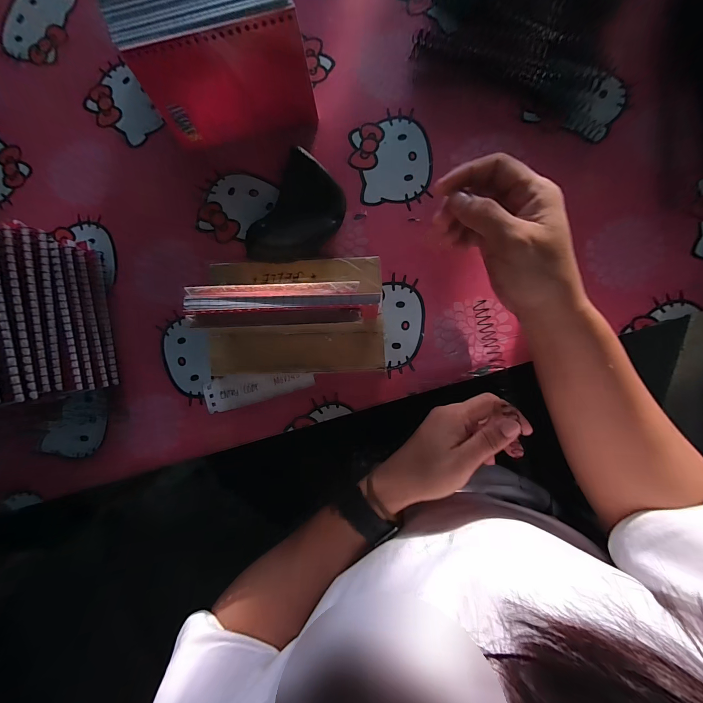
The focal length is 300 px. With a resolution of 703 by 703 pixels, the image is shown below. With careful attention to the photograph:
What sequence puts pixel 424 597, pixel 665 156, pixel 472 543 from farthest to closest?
pixel 665 156 > pixel 472 543 > pixel 424 597

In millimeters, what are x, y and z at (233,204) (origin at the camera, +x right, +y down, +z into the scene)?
(-115, -143, 294)

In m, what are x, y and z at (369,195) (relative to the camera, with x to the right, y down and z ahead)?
(0.017, -0.147, 0.286)

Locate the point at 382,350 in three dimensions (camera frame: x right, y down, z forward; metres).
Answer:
(0.028, -0.001, 0.275)

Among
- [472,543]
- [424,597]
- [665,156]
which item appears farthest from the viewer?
[665,156]

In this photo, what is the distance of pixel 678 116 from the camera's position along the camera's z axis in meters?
0.264

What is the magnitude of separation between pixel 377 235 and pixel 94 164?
0.948ft

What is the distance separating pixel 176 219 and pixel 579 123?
38.1cm

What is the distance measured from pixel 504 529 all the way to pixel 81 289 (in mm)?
406

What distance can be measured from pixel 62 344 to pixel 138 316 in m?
0.061

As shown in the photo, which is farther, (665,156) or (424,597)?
(665,156)

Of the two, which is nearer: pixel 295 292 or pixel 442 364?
pixel 295 292

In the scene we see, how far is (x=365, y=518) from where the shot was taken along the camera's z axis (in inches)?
9.72

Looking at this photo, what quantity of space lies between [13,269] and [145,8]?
0.211 metres

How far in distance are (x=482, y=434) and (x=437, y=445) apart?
3.6cm

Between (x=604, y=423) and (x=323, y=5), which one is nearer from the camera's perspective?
(x=604, y=423)

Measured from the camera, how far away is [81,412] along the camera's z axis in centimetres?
29.6

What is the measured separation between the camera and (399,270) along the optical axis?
11.19 inches

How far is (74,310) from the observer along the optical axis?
0.865ft

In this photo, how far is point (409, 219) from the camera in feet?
0.928

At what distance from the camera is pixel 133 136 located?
299 mm

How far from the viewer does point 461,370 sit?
0.280 m

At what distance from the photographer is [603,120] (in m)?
0.267
